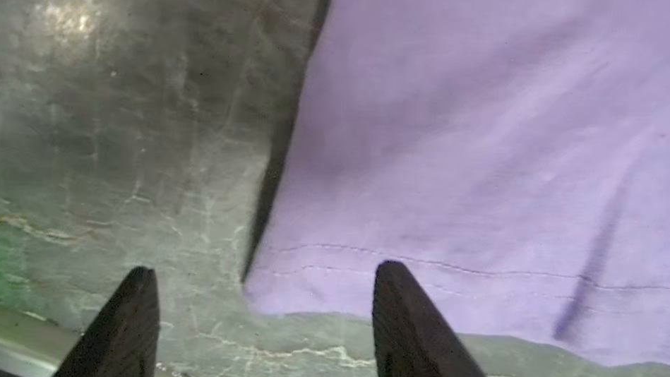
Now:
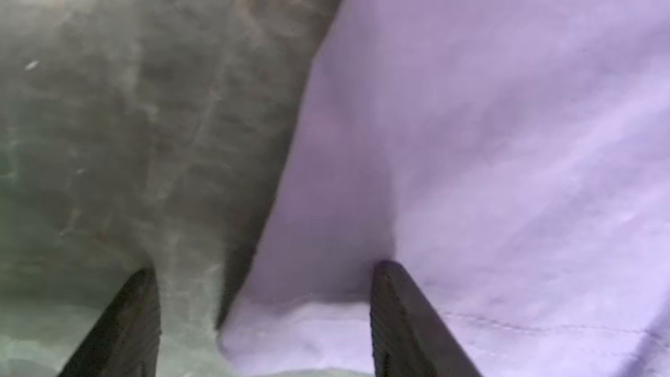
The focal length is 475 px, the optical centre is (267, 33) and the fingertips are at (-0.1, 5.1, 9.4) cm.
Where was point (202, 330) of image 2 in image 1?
[231, 282]
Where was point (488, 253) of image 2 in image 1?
[446, 210]
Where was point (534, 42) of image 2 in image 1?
[460, 45]
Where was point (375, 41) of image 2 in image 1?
[349, 47]
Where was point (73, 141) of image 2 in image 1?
[139, 128]
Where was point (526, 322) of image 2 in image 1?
[482, 267]
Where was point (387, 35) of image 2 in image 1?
[357, 43]
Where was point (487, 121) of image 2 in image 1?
[433, 103]
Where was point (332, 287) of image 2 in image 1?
[330, 242]
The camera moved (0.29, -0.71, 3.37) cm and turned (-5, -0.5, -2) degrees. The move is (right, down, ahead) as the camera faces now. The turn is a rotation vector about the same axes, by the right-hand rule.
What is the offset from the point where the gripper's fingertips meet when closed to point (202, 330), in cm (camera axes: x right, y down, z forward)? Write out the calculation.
In image 1: (231, 282)
Lens distortion: small
Without the rotation = (231, 282) rotated by (5, 0.5, 2) degrees = (229, 230)
Shift in y = 230 - 330 = -100 px
Pixels from centre = 230 - 33 = 197 px
Depth = (focal length * move down - pixels from centre * move ahead) / shift = (475 * (-0.71) - 197 * 3.37) / (-100) = (-337.25 - 663.89) / (-100) = -1001.14 / (-100) = 10.0 cm
Right of the camera: about -1.4 cm
Down from the camera: about 5.9 cm
Offset = (right, down, depth) - fingertips = (-1.4, 5.9, 10.0) - (-0.1, 5.1, 9.4) = (-1.3, 0.8, 0.6) cm
Between the fingers? yes
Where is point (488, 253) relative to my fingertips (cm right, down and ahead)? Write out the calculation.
In image 1: (446, 210)
Lens distortion: small
Without the rotation = (446, 210) rotated by (5, 0.5, 2) degrees = (440, 171)
Shift in y = 171 - 253 = -82 px
Pixels from centre = 171 - 33 = 138 px
Depth = (focal length * move down - pixels from centre * move ahead) / shift = (475 * (-0.71) - 138 * 3.37) / (-82) = (-337.25 - 465.06) / (-82) = -802.31 / (-82) = 9.8 cm
Right of the camera: about 4.6 cm
Down from the camera: about 4.2 cm
Offset = (right, down, depth) - fingertips = (4.6, 4.2, 9.8) - (-0.1, 5.1, 9.4) = (4.7, -0.9, 0.4) cm
Between the fingers? maybe
